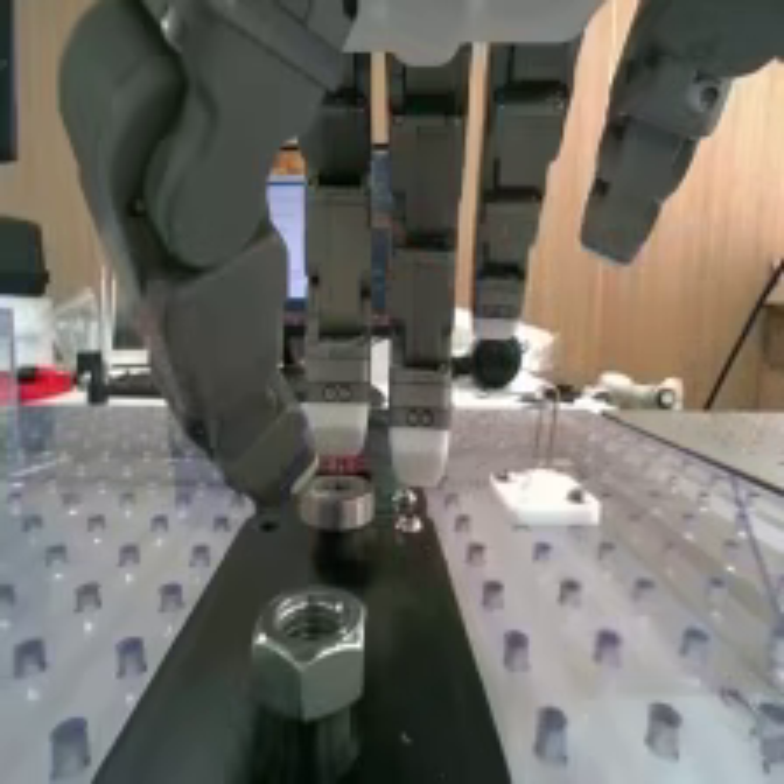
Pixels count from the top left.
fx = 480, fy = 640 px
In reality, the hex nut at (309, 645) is 1.7 cm wide.
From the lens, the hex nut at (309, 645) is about 7.5 cm away.
